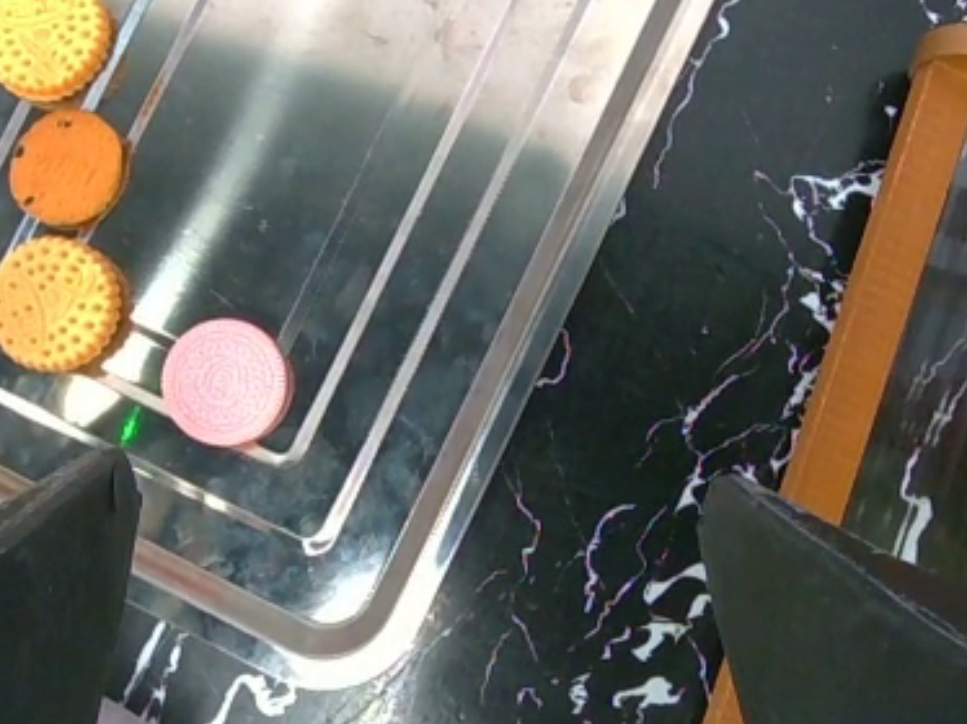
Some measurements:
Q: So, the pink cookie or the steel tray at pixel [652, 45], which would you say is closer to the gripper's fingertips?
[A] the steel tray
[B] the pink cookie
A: B
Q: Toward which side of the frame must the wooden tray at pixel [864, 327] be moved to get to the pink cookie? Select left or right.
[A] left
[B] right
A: A
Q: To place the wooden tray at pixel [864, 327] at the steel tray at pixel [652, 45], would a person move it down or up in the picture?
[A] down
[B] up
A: B
